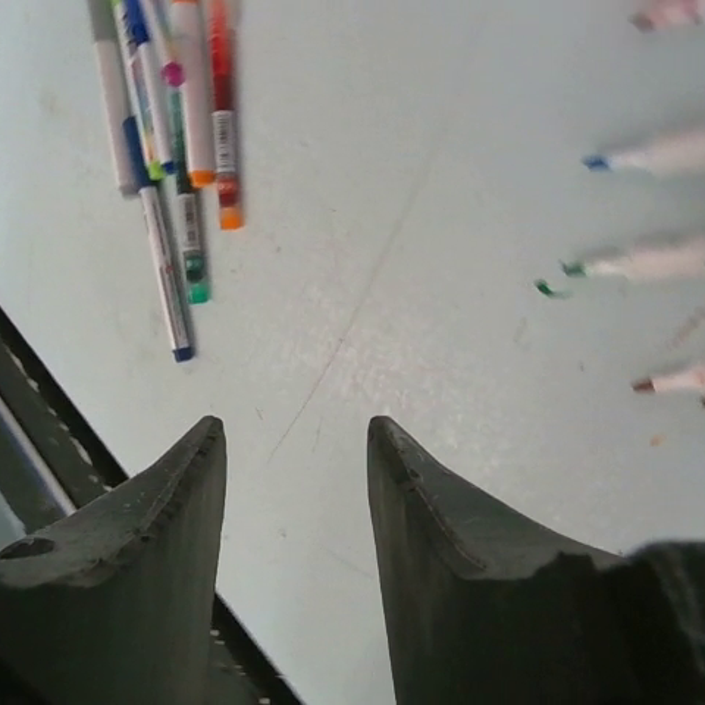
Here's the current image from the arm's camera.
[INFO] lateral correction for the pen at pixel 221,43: Left.
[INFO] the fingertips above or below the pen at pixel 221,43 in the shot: Below.
